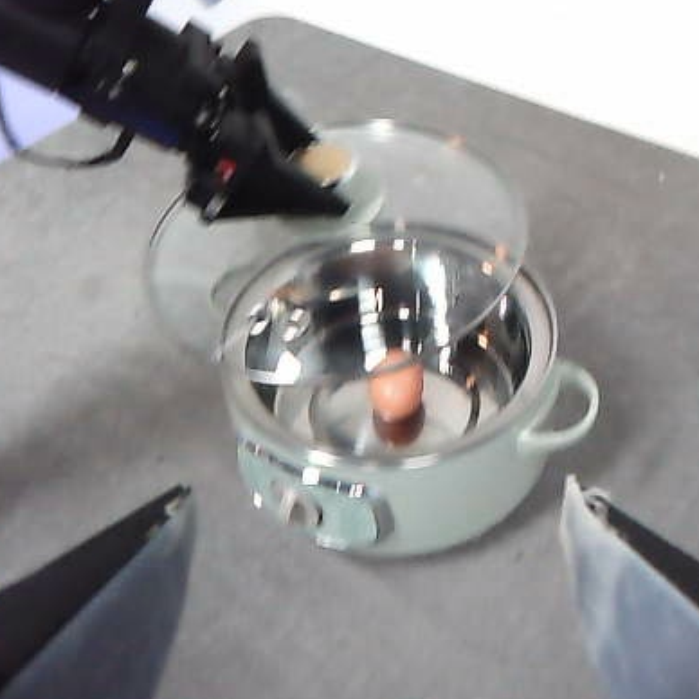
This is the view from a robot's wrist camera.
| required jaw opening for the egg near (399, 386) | 3.8 centimeters |
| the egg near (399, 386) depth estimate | 58.1 centimeters |
